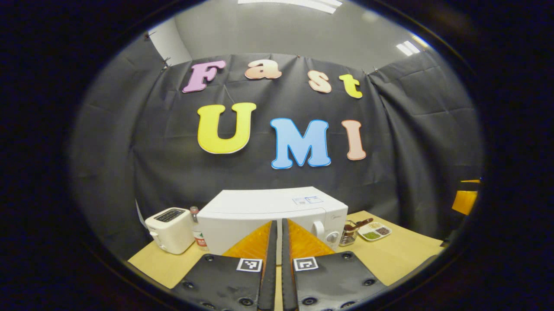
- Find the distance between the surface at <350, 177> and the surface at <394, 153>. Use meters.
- 0.567 meters
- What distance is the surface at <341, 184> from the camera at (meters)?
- 0.785 meters
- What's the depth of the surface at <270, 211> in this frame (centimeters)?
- 35.8 centimeters
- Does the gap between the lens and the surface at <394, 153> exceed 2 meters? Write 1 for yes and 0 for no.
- 0
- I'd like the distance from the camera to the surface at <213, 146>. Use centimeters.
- 68.4 centimeters
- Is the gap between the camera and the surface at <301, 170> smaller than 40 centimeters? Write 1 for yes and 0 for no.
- 0
